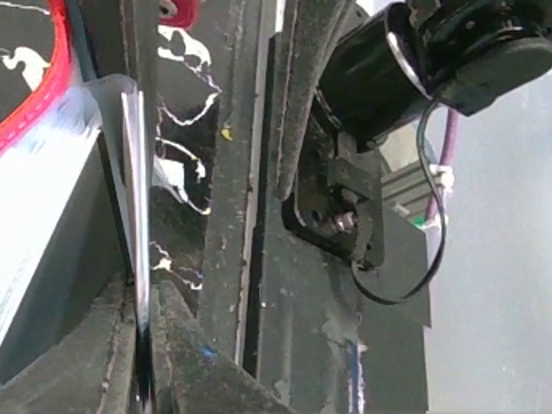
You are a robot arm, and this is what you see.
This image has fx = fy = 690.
From this vantage point, how far off is the point at (328, 0)?
Answer: 14.2 cm or so.
Let me know the depth of the point at (376, 37).
Answer: The point at (376, 37) sits about 37.4 cm away.
Report the depth value at the point at (480, 175).
Answer: Close to 54.0 cm.
Give an estimate of the distance between the point at (69, 85) and the point at (480, 175).
Answer: Roughly 44.2 cm in a straight line.
If I drew a straight line from the point at (327, 270) to the point at (405, 258), how long would it be?
Answer: Approximately 7.2 cm.
Let me check the distance from the point at (148, 294) to the point at (376, 37).
Answer: Roughly 27.8 cm.
camera to the point at (327, 270) distance pls
Answer: It's about 36.8 cm away.
